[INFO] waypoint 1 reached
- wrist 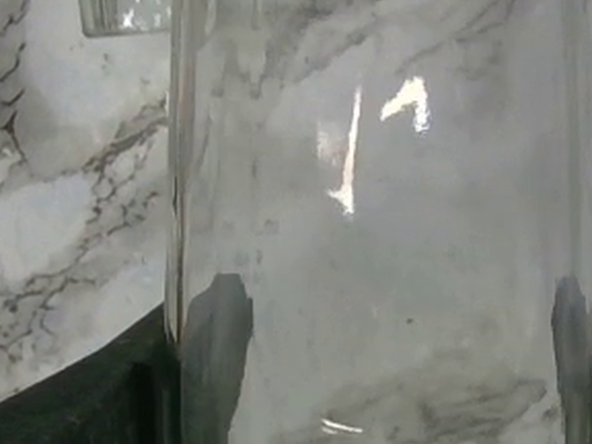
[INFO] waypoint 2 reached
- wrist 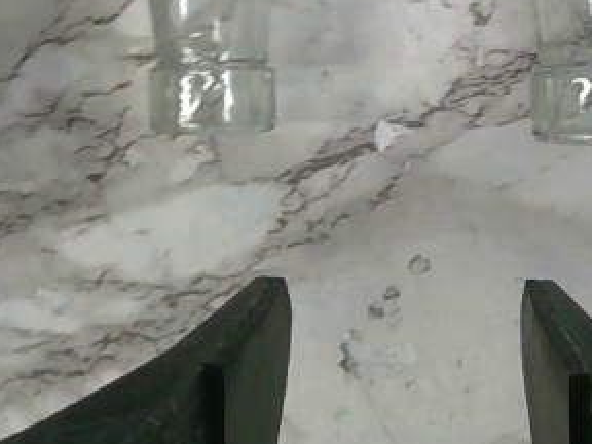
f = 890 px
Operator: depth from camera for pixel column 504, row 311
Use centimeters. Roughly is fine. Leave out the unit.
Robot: 24
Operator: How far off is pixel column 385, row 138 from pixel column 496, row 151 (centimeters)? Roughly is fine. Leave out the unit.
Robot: 3
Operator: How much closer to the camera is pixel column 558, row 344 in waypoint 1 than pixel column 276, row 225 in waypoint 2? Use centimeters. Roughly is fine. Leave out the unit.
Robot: 8
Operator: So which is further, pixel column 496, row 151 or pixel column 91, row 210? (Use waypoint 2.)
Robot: pixel column 91, row 210
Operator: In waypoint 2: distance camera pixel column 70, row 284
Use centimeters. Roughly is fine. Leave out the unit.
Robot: 29
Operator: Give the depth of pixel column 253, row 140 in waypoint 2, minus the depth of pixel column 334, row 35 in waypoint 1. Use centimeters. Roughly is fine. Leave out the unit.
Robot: 7
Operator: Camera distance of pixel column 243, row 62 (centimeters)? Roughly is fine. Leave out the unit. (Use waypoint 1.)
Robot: 20
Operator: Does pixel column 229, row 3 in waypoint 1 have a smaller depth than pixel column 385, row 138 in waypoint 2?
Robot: yes
